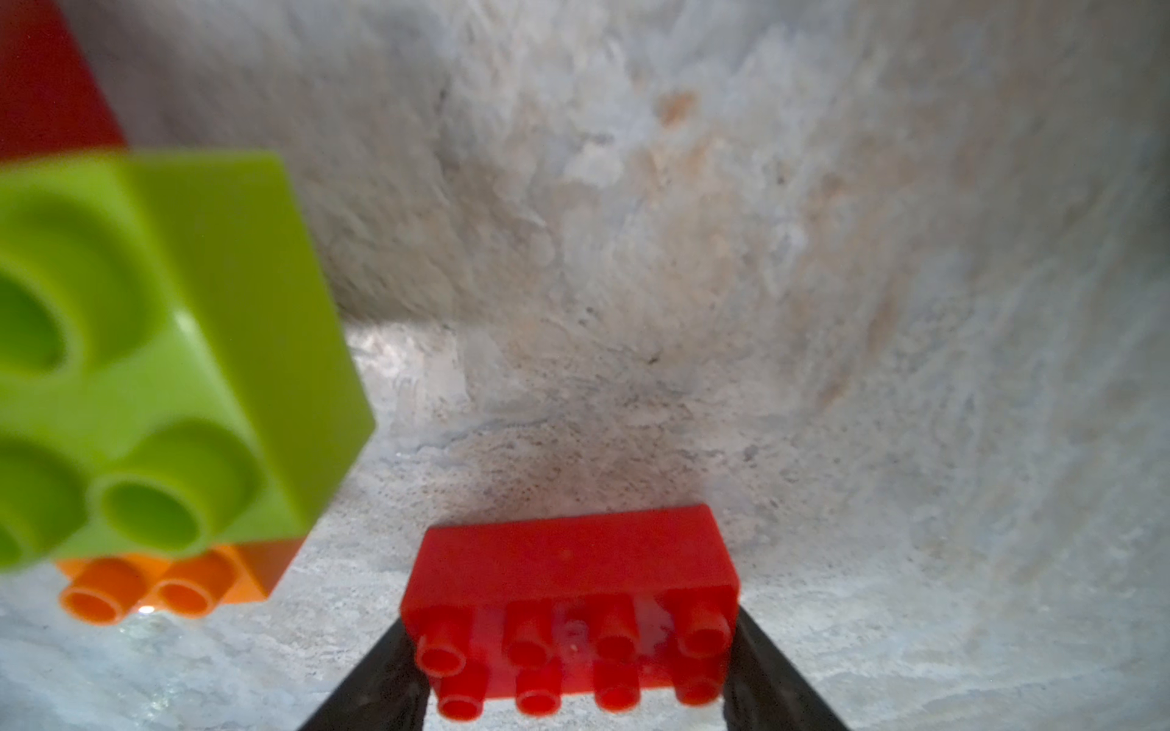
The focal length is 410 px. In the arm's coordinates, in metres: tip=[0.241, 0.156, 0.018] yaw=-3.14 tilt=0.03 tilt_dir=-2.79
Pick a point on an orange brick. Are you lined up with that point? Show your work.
Orange brick: pixel (165, 585)
Going straight down, the gripper lands at: (569, 620)
Gap right in the picture: about -0.067 m
Gap up in the picture: about 0.031 m
Picture right, in the arm's axes = (cos(yaw), sin(yaw)) = (cos(-3.14), sin(-3.14)) = (-1.000, -0.002)
Picture up, in the arm's axes = (-sin(yaw), cos(yaw)) = (0.002, -1.000)
Move = gap right * picture right + gap up * picture up = -0.067 * (-1.000, -0.002) + 0.031 * (0.002, -1.000) = (0.067, -0.031) m
New position = tip + move = (0.241, 0.156) + (0.067, -0.031) = (0.308, 0.125) m
Distance to move = sqrt(0.067^2 + (-0.031)^2) = 0.074 m
Lined up (within 0.02 m)? 0.074 >= 0.02, so no
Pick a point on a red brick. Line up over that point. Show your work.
Red brick: pixel (570, 556)
Going straight down, the gripper lands at: (569, 620)
Gap right in the picture: about 0.000 m
Gap up in the picture: about 0.023 m
Picture right, in the arm's axes = (cos(yaw), sin(yaw)) = (cos(-3.14), sin(-3.14)) = (-1.000, -0.002)
Picture up, in the arm's axes = (-sin(yaw), cos(yaw)) = (0.002, -1.000)
Move = gap right * picture right + gap up * picture up = 0.000 * (-1.000, -0.002) + 0.023 * (0.002, -1.000) = (0.000, -0.023) m
New position = tip + move = (0.241, 0.156) + (0.000, -0.023) = (0.241, 0.133) m
Distance to move = sqrt(0.000^2 + (-0.023)^2) = 0.023 m
Lined up to begin with (within 0.02 m)? 0.023 >= 0.02, so no
